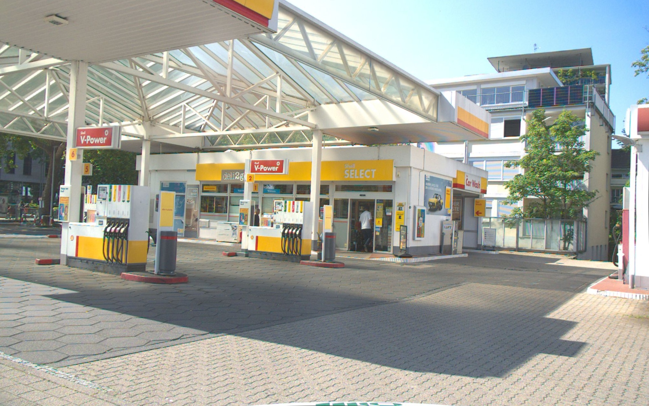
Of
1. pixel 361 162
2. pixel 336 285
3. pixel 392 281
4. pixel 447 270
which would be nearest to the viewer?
pixel 336 285

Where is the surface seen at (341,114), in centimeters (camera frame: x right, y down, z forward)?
(48, -333, 2230)

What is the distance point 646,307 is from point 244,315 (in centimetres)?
831

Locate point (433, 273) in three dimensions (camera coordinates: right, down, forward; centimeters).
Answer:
(305, 208, 1607)

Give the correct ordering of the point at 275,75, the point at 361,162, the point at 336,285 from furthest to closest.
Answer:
the point at 361,162, the point at 275,75, the point at 336,285

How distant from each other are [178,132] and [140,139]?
92.5 inches

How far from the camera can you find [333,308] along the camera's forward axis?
9.28 meters

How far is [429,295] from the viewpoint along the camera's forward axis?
38.8 feet

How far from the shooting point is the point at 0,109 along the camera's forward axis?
27.9 m

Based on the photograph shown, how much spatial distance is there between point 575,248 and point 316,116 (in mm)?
18900

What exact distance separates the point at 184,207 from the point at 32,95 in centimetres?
901

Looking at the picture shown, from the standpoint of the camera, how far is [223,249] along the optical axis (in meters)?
21.7

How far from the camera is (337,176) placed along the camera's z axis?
2327 cm

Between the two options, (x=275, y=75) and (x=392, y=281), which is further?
(x=275, y=75)

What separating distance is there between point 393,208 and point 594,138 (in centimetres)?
2118

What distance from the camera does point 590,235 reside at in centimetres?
3561

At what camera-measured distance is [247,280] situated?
1225 cm

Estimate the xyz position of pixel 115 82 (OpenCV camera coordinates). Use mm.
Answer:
(-9872, -5126, 25098)

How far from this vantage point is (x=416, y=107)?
20.5m

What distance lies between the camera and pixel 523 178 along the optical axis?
111 feet

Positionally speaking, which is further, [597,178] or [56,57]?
[597,178]

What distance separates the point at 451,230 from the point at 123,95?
17.0m

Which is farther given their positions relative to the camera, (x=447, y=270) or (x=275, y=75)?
(x=275, y=75)
